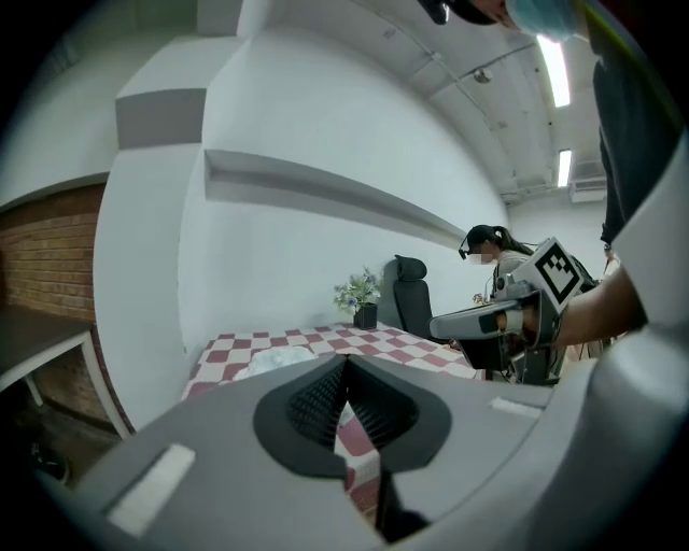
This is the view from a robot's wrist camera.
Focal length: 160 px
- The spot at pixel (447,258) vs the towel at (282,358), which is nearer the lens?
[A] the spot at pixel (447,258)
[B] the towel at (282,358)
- B
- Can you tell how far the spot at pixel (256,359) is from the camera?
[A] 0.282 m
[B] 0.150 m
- A
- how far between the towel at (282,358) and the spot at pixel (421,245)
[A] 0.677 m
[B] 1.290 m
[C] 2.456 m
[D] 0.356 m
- B
